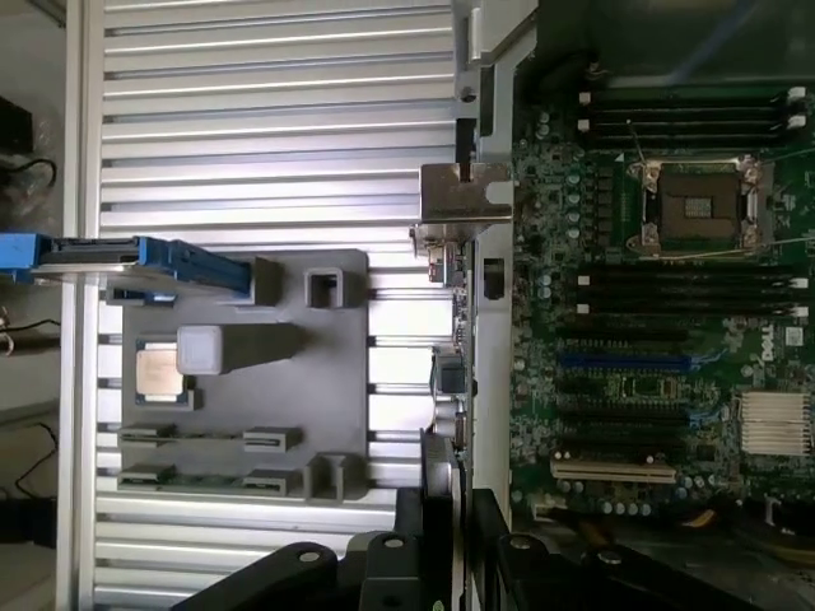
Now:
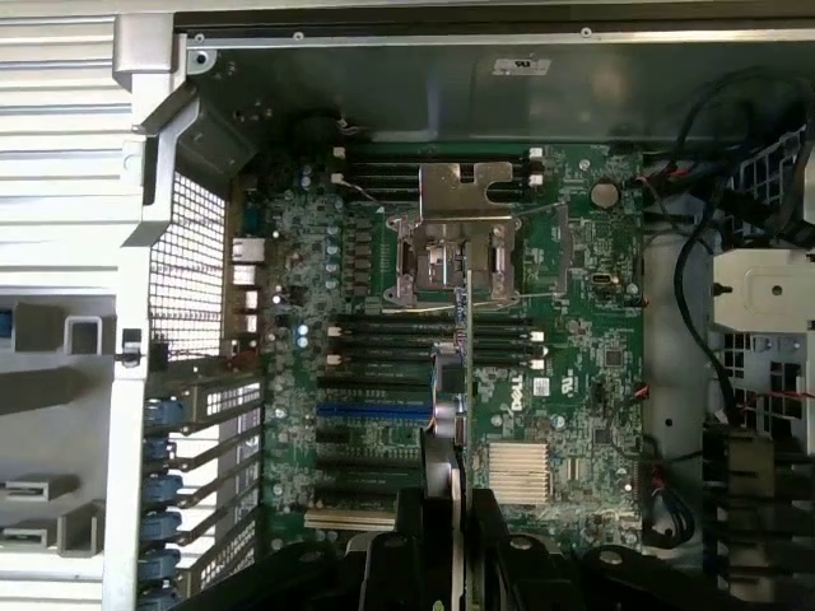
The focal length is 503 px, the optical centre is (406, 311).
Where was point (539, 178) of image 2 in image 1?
[802, 120]
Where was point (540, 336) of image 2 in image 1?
[804, 283]
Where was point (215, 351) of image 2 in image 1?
hidden
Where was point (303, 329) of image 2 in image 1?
[546, 279]
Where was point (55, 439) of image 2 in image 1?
[278, 393]
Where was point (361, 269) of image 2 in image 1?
[603, 218]
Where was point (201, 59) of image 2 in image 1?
out of view
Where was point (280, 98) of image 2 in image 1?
[560, 36]
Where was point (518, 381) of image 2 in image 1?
[769, 330]
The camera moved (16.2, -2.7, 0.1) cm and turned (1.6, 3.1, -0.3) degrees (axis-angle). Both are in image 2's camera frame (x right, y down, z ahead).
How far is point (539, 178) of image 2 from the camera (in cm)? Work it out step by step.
In image 1: (802, 120)
Lens distortion: small
Without the rotation = (802, 120) rotated by (-1.6, -3.1, 0.3) degrees = (757, 145)
Parallax in x = 757 - 539 = 218 px
Pixels from centre = 757 - 406 = 351 px
Depth = (focal length * move right - pixels from centre * move ahead) / parallax = (503 * 16.2 - 351 * 0.1) / 218 = (8148.6 - 35.1) / 218 = 8113.5 / 218 = 37.2 cm
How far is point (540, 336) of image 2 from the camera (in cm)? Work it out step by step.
In image 1: (804, 283)
Lens distortion: small
Without the rotation = (804, 283) rotated by (-1.6, -3.1, 0.3) degrees = (761, 300)
Parallax in x = 761 - 540 = 221 px
Pixels from centre = 761 - 406 = 355 px
Depth = (focal length * move right - pixels from centre * move ahead) / parallax = (503 * 16.2 - 355 * 0.1) / 221 = (8148.6 - 35.5) / 221 = 8113.1 / 221 = 36.7 cm
